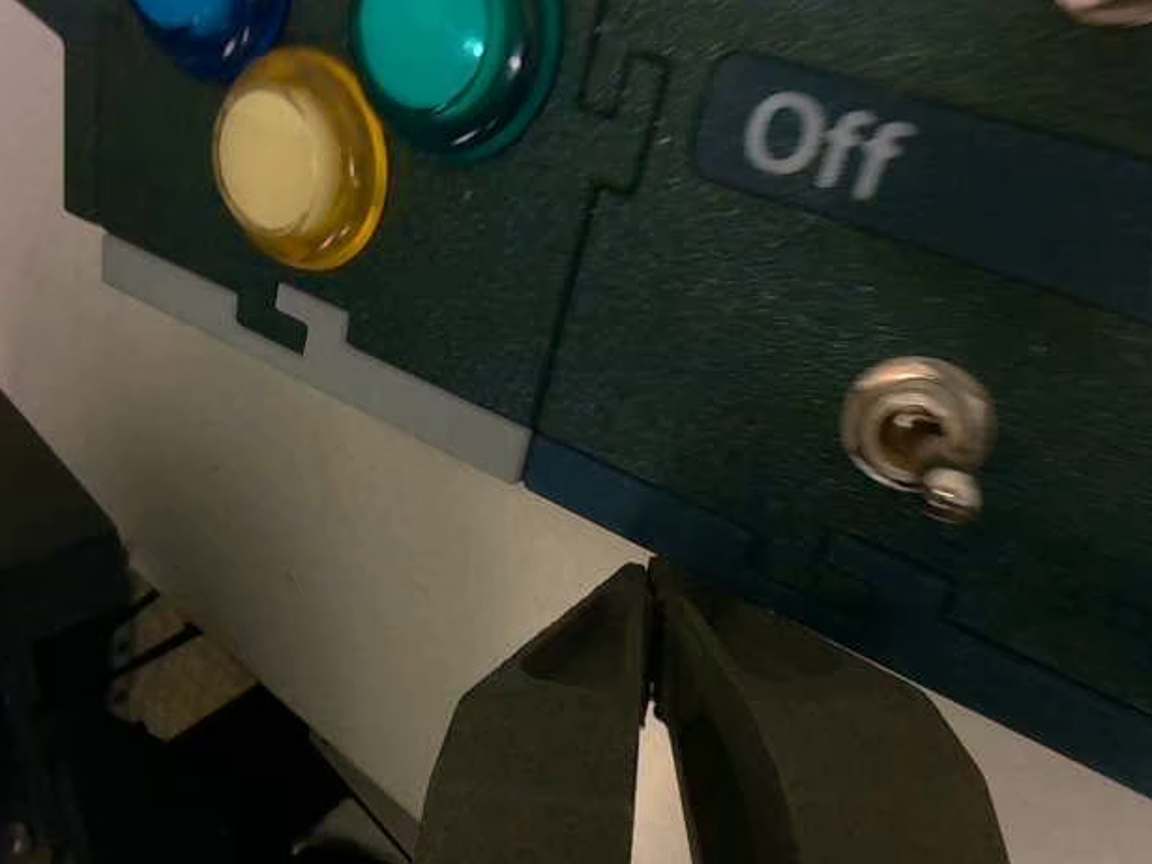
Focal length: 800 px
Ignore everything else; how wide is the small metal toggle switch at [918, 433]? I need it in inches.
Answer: 0.7
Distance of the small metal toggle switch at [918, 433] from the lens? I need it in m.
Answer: 0.096
